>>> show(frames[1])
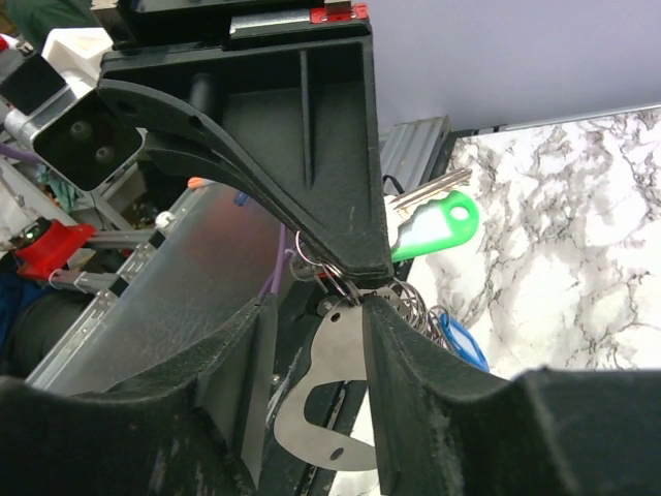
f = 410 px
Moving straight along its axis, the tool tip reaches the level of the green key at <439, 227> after 0.9 cm.
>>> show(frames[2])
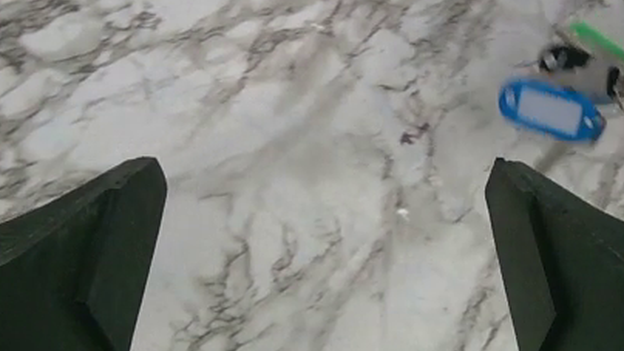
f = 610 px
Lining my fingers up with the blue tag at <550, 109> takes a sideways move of 14.3 cm right.
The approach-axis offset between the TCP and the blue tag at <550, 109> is 18.1 cm.
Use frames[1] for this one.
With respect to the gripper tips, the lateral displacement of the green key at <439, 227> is 4.0 cm right.
